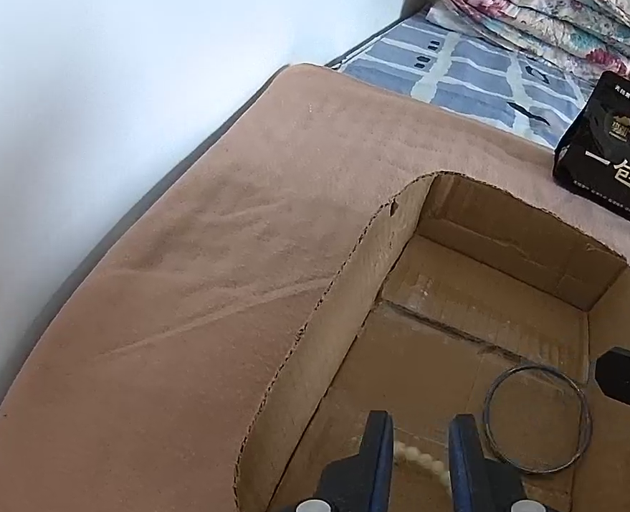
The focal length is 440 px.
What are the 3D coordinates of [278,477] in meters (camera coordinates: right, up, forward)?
(-0.021, -0.103, 0.191)

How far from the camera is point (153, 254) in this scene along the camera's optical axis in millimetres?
299

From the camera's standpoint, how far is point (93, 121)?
0.887 feet

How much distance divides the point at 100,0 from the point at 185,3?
95 mm

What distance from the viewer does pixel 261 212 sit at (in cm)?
34.1

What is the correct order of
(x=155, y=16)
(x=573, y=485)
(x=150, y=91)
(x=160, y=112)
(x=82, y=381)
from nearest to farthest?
1. (x=573, y=485)
2. (x=82, y=381)
3. (x=155, y=16)
4. (x=150, y=91)
5. (x=160, y=112)

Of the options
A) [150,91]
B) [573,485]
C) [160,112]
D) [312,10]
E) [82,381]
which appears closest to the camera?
[573,485]

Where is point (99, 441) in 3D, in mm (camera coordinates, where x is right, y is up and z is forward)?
(-121, -92, 203)

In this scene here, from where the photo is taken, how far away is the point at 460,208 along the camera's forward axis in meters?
0.309

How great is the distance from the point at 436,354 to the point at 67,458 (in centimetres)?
22.6

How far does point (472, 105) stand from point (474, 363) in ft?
1.501

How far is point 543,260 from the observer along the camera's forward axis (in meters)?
0.296

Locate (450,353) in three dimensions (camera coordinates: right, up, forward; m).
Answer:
(0.082, -0.060, 0.257)

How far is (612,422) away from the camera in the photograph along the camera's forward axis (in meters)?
0.194

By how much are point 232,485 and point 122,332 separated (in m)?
0.115

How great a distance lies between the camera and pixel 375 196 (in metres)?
0.372

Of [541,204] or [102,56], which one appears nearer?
[102,56]

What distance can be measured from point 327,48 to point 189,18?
1.219 feet

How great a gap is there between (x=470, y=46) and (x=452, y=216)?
2.458ft

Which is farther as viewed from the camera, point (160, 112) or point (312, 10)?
point (312, 10)

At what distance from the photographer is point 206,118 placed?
41.3 cm

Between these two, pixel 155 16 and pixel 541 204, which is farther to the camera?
pixel 541 204

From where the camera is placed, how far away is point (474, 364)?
0.826ft
